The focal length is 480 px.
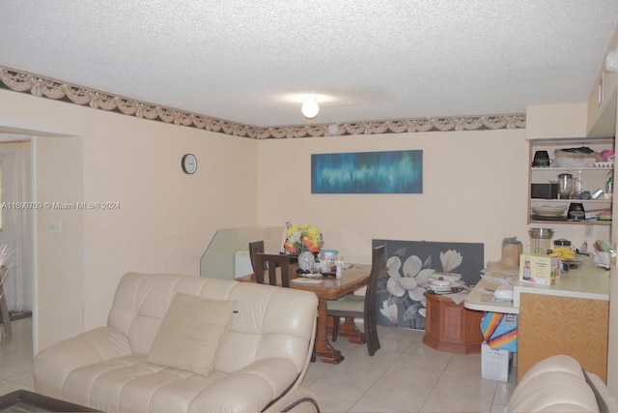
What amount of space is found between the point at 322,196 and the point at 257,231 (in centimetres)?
93

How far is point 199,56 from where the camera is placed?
3146 mm

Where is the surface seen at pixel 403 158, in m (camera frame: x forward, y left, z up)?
(5.57, -1.10, 0.57)

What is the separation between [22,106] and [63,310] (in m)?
1.77

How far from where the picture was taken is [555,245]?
185 inches

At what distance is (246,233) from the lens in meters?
5.82

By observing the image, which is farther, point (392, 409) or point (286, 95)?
point (286, 95)

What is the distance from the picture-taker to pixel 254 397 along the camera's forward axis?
2.33 metres

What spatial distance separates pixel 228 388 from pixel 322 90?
2.64 meters

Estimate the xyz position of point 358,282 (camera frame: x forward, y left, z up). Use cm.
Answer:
(436, -46, -70)

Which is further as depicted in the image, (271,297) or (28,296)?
(28,296)

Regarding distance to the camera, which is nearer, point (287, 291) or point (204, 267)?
point (287, 291)

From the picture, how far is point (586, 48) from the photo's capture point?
292 cm

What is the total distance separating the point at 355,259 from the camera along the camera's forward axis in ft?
19.3

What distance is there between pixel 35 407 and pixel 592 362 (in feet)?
10.8

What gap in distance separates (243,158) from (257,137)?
43 cm

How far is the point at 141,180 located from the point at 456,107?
322 cm

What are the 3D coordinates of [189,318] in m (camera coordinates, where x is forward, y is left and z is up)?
(2.92, 0.73, -0.69)

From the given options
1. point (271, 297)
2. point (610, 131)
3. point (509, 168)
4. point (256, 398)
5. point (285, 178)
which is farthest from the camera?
point (285, 178)

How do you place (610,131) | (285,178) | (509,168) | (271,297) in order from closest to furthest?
(271,297) → (610,131) → (509,168) → (285,178)

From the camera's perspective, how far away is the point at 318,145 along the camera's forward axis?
6078 mm

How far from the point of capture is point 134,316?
3.28m

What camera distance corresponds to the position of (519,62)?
127 inches
